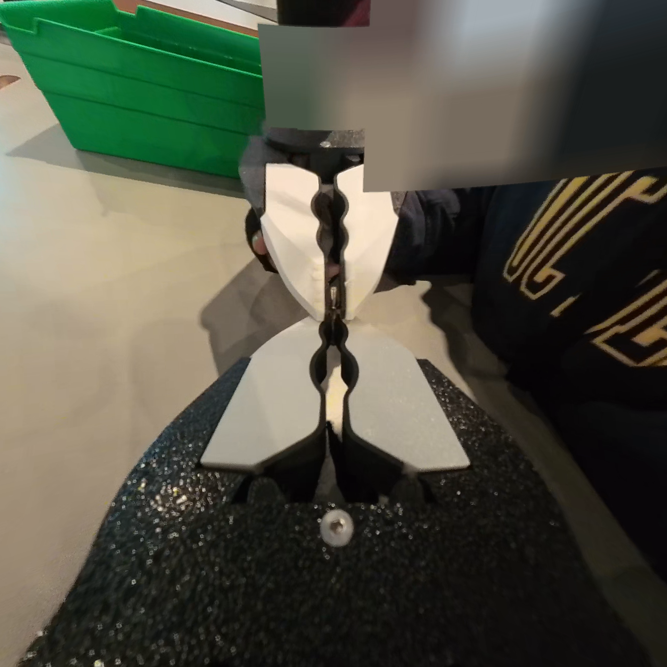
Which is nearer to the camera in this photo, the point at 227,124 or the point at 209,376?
the point at 209,376

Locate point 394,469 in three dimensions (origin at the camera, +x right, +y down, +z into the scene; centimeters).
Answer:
(1.4, 3.2, 6.5)

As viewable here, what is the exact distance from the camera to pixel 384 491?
0.235 ft

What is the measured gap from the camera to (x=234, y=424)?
0.073 meters

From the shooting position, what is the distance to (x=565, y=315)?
0.154m

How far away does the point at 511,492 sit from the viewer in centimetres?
5.9

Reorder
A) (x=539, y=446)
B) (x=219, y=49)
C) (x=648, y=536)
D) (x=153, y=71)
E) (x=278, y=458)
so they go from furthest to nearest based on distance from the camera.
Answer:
(x=219, y=49) → (x=153, y=71) → (x=539, y=446) → (x=648, y=536) → (x=278, y=458)

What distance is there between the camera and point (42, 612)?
102 millimetres

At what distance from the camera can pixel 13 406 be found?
141 mm

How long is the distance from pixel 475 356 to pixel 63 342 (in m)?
0.286

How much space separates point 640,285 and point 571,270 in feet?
0.097

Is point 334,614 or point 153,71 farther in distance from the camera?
point 153,71

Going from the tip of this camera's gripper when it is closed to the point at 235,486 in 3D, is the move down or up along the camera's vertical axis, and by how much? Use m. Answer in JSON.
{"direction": "down", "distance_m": 0.042}

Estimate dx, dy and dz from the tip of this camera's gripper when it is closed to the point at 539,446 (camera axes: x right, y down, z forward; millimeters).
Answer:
(139, 85, 45)

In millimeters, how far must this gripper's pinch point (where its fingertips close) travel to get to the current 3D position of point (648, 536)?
202

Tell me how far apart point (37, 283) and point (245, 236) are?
0.499 ft

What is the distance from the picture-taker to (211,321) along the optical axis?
0.653 feet

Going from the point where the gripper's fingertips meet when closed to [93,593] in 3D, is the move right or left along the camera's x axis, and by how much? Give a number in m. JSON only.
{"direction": "left", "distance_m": 0.039}

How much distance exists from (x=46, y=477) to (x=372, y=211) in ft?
0.626

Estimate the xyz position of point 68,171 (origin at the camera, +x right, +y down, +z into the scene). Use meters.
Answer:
(-0.262, -0.160, 0.277)

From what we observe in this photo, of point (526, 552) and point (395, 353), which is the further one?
point (395, 353)

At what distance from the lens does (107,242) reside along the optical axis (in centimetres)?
22.7

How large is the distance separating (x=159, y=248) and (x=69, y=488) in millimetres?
180

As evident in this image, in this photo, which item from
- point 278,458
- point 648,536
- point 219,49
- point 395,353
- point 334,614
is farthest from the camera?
point 219,49

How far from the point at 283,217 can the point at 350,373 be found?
0.075 meters

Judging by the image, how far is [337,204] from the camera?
139mm

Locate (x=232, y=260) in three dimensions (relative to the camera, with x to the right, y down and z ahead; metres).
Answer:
(-0.088, -0.064, 0.244)
